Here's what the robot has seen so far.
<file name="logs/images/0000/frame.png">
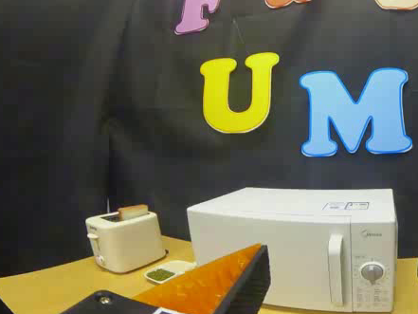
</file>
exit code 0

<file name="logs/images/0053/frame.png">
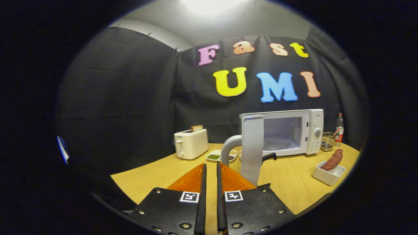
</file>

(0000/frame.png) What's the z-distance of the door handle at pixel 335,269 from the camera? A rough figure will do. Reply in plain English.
It's roughly 45 cm from the lens.
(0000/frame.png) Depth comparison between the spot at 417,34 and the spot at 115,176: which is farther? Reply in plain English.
Farther: the spot at 115,176
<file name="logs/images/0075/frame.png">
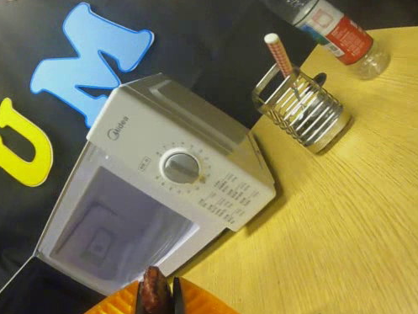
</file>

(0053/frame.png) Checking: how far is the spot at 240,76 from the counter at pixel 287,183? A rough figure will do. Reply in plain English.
About 93 cm, straight-line.
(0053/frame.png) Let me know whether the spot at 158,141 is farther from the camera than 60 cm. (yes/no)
Yes.
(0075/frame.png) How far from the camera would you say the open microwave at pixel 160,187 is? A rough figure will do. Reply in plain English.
32 cm.
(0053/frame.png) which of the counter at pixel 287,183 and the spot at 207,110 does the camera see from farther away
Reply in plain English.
My answer is the spot at 207,110.
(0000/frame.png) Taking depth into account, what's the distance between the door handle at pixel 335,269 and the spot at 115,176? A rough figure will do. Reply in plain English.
Best guess: 102 cm.
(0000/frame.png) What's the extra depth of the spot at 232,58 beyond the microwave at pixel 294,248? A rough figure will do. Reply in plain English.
The spot at 232,58 sits 57 cm further back.
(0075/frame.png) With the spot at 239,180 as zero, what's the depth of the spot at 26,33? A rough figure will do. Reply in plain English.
The spot at 26,33 is farther by 35 cm.
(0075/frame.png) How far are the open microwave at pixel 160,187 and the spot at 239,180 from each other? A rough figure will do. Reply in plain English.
Around 9 cm.
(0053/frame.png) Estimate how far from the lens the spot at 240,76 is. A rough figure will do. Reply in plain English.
I'd say 85 cm.
